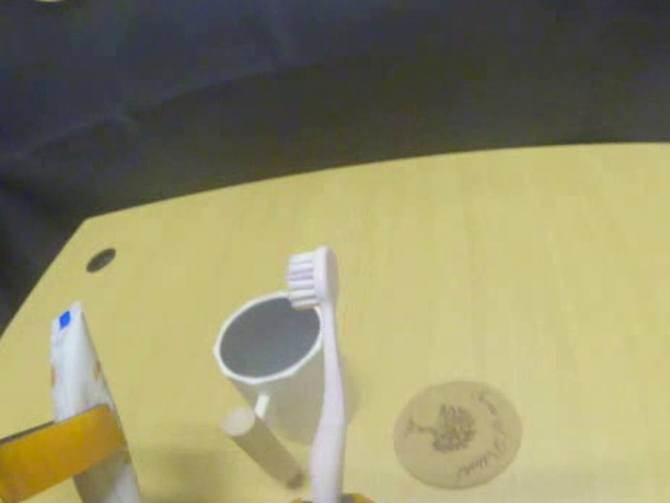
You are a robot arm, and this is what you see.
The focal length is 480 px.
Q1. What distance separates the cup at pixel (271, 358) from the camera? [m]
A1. About 0.348 meters from the camera.

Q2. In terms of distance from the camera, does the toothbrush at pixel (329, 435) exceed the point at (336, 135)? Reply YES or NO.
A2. NO

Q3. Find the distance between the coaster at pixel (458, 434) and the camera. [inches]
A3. About 12.1 inches.

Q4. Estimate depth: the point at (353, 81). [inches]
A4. It's roughly 22.8 inches from the lens.

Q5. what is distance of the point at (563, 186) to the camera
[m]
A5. Estimated at 0.526 meters.

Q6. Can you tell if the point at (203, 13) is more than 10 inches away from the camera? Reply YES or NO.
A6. YES

